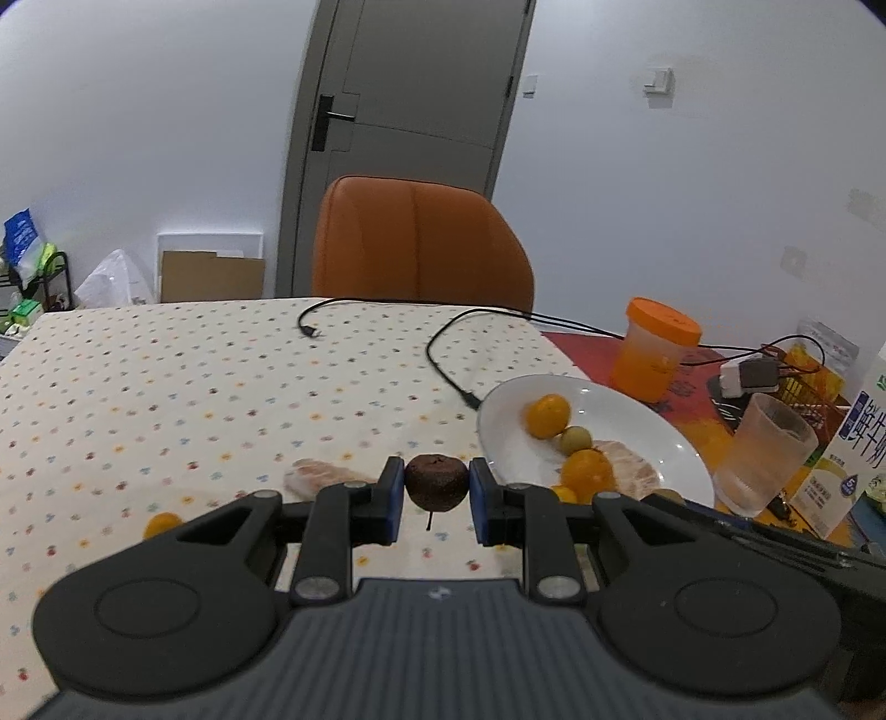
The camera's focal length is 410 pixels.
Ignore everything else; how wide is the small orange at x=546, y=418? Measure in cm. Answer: 4.2 cm or so.
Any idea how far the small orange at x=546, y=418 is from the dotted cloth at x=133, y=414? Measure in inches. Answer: approx 13.5 in
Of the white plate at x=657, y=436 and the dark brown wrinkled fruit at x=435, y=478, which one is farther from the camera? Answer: The white plate.
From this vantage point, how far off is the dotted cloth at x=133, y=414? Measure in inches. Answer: The depth is 10.5 in.
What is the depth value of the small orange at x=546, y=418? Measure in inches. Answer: The small orange at x=546, y=418 sits about 13.0 in away.
